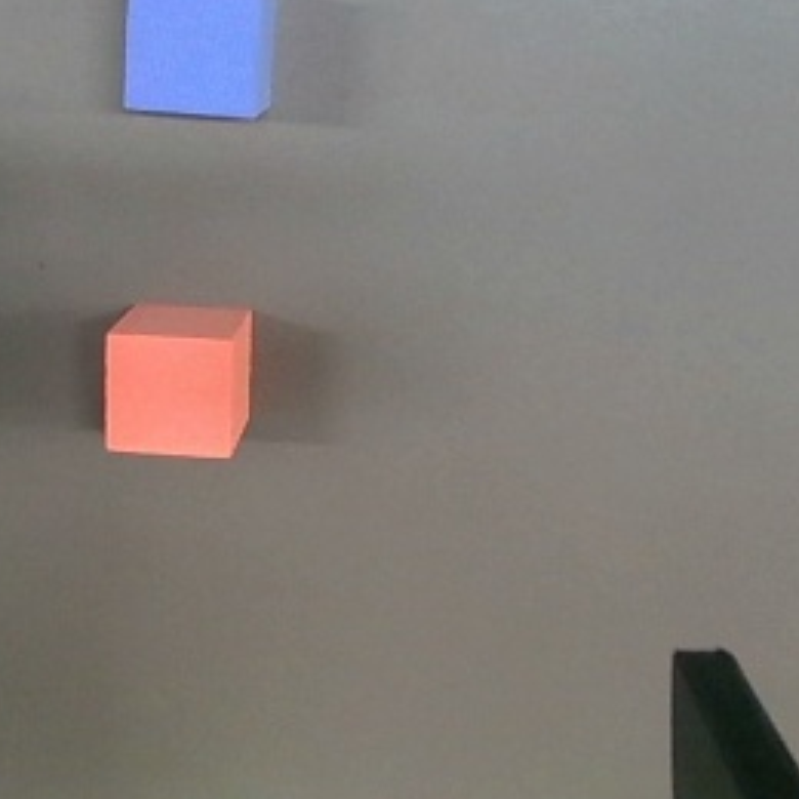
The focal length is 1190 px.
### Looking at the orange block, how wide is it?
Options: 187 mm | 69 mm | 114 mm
69 mm

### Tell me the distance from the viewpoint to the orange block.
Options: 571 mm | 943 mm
571 mm

